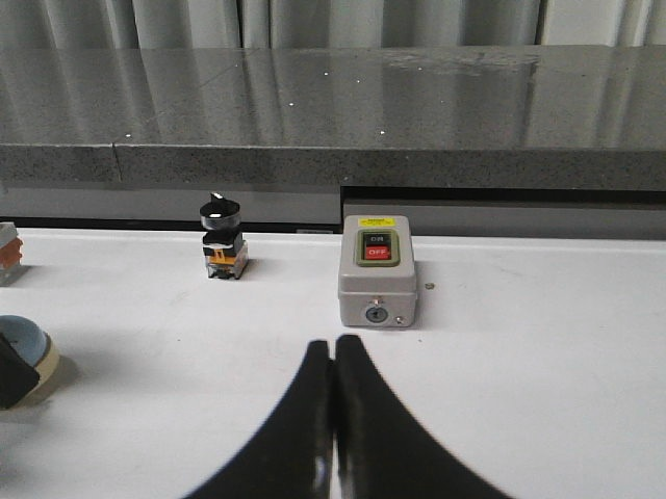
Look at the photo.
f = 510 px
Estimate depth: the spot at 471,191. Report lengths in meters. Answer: The depth of the spot at 471,191 is 0.507 meters.
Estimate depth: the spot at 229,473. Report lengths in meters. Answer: The depth of the spot at 229,473 is 0.065 meters.
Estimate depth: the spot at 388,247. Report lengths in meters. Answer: The depth of the spot at 388,247 is 0.403 meters.
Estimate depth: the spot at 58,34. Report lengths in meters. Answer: The depth of the spot at 58,34 is 1.075 meters.
